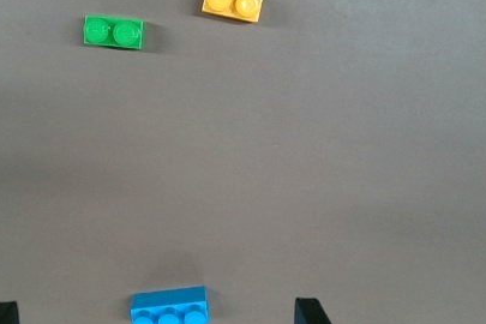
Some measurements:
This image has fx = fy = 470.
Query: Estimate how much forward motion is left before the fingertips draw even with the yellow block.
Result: 13.6 inches
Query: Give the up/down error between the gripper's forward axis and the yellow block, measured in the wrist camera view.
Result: 6.8 inches up
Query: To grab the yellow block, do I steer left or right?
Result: right
